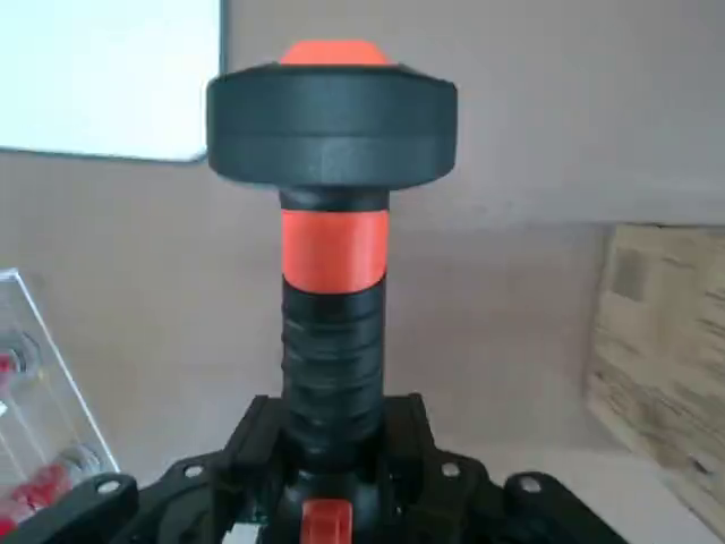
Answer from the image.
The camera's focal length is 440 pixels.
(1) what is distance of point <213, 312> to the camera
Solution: 460 millimeters
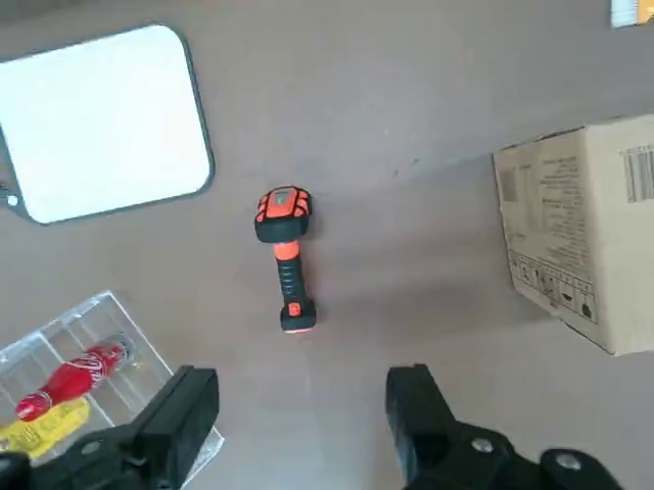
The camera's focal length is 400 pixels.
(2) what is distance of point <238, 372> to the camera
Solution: 627 millimeters
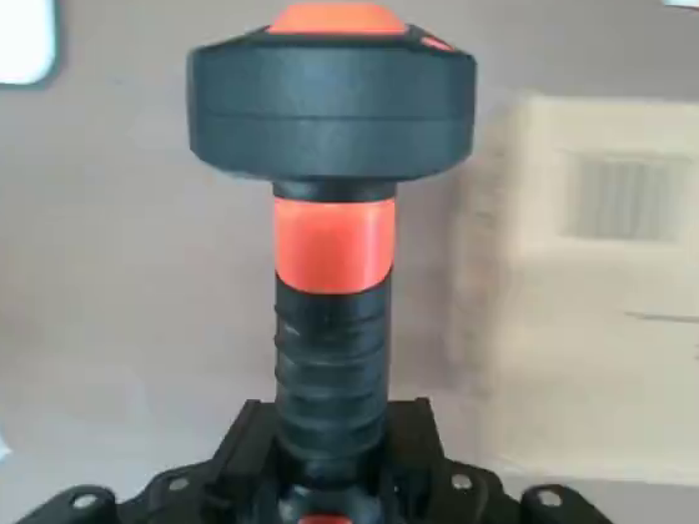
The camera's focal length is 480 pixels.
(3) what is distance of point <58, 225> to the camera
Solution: 511 millimeters
